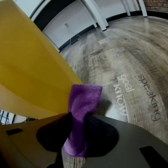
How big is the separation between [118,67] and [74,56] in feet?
1.346

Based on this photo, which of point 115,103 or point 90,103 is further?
point 115,103

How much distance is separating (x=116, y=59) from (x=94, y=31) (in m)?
0.928

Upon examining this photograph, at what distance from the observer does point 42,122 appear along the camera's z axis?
0.050 m

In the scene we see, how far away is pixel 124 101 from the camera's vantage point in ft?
0.409

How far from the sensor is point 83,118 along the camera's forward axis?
8.8 cm

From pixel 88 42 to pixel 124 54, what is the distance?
0.476 m

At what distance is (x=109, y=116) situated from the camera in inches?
4.99

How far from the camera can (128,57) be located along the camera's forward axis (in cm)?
18.3

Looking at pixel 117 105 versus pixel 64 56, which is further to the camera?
pixel 64 56

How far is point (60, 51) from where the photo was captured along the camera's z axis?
1.385 meters

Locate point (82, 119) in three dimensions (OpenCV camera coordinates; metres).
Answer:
(-0.001, 0.059, 0.088)

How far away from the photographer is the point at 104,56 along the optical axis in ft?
0.846

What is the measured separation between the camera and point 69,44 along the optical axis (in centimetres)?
120.7

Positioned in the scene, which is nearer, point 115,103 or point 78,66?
point 115,103

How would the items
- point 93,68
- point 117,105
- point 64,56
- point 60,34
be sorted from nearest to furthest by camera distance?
point 117,105, point 93,68, point 64,56, point 60,34

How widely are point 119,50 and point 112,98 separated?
8.97 inches

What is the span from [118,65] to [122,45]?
157 millimetres

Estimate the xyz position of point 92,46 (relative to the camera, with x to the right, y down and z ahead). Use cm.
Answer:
(6.9, -29.2, 41.0)

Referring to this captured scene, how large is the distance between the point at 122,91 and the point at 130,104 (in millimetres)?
39

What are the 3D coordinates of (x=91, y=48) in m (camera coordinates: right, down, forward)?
(0.061, -0.256, 0.387)

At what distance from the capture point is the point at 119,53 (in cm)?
22.0

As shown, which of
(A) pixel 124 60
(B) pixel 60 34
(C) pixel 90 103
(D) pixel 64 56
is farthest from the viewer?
(B) pixel 60 34
